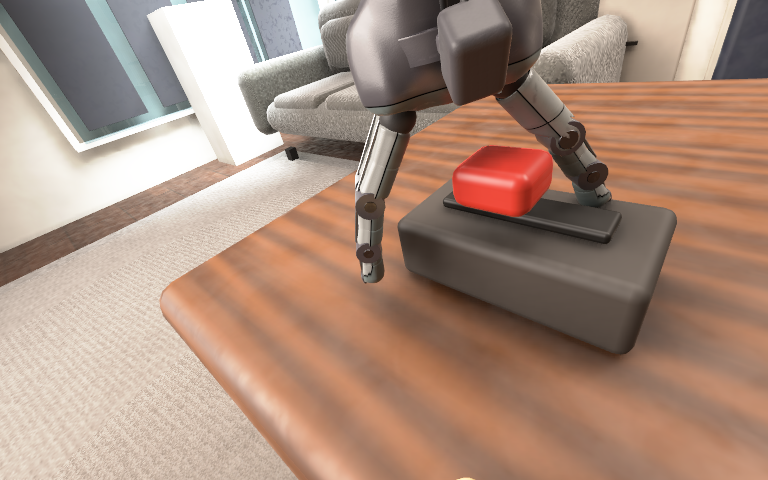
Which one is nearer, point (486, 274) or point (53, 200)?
point (486, 274)

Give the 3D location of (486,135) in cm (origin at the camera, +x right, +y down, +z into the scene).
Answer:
(15.2, -15.5, 50.0)

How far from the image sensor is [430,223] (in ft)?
0.79

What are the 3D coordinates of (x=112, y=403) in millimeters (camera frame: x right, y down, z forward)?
(-942, 567, 1168)

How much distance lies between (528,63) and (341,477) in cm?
22.0

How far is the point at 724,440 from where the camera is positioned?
0.492 ft

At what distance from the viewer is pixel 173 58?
9.179ft

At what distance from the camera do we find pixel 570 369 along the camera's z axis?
0.19 metres

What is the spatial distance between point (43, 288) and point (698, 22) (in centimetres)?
364.4

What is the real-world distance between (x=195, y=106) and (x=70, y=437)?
276.7 centimetres

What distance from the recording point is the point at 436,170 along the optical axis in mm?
435

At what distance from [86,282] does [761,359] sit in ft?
8.31

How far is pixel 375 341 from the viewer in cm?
23.1

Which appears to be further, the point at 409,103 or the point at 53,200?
the point at 53,200

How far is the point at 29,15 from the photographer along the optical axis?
2253mm

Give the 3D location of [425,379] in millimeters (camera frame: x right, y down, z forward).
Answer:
(25, 83, 201)

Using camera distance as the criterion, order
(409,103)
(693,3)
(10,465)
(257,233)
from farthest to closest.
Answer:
(693,3)
(10,465)
(257,233)
(409,103)

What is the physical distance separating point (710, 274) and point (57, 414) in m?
1.76

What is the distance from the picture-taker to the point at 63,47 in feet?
7.89

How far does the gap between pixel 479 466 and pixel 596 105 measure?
1.799ft

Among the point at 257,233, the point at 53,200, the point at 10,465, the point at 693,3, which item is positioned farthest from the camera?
the point at 53,200

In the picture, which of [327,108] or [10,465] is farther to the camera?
[327,108]

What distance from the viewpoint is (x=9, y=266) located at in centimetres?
230.8
